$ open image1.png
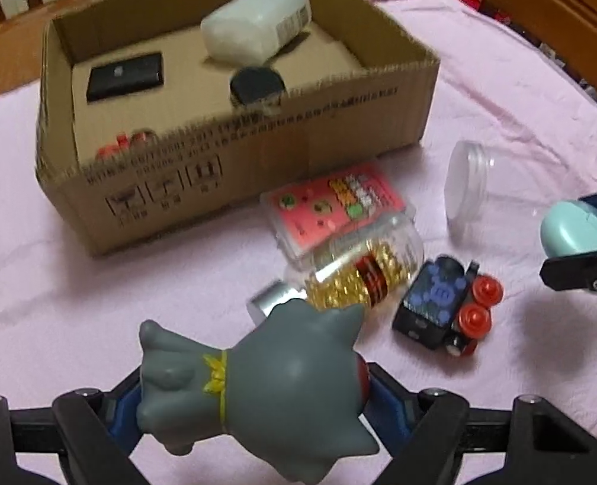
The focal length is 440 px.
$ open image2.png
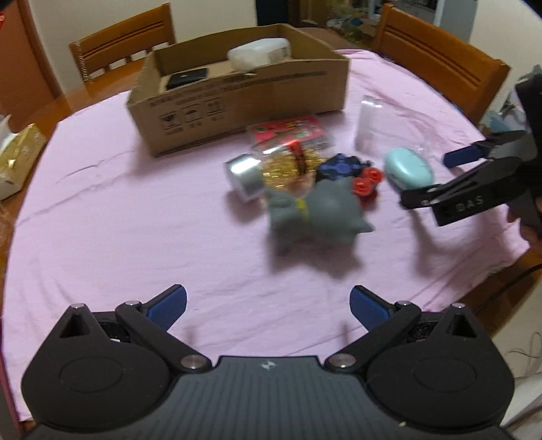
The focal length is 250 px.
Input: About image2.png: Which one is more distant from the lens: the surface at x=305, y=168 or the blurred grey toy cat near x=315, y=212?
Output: the surface at x=305, y=168
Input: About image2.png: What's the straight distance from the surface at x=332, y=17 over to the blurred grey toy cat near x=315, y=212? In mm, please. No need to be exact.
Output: 3934 mm
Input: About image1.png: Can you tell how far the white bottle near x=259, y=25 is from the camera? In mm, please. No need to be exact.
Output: 321 mm
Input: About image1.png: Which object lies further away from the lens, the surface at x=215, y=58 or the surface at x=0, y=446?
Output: the surface at x=215, y=58
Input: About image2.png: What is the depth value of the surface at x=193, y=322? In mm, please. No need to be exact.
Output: 169 mm
